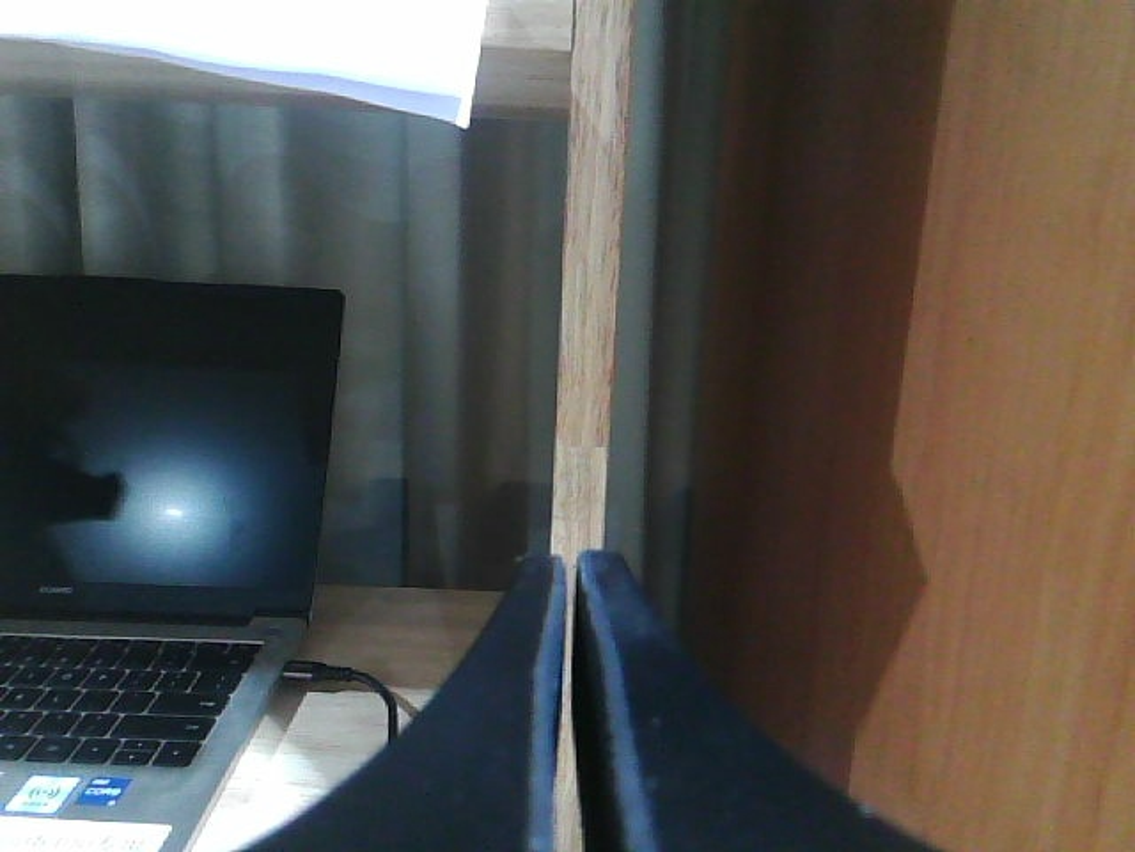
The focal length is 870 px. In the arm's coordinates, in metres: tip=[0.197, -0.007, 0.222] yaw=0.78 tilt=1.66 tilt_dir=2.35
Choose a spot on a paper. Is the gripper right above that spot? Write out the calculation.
Paper: at (399, 54)
Going straight down, the gripper lands: below the image
Error right in the image ≈ -0.045 m
Error up in the image ≈ 0.131 m
Image right, in the arm's axes = (cos(yaw), sin(yaw)) = (cos(0.78), sin(0.78)) = (0.711, 0.703)
Image up, in the arm's axes = (-sin(yaw), cos(yaw)) = (-0.703, 0.711)
Move = error right * image right + error up * image up = -0.045 * (0.711, 0.703) + 0.131 * (-0.703, 0.711) = (-0.124, 0.062) m
New position = tip + move = (0.197, -0.007) + (-0.124, 0.062) = (0.073, 0.055) m
Length of the move = sqrt((-0.124)^2 + 0.062^2) = 0.139 m
Lined up (within 0.02 m)? 0.139 >= 0.02, so no
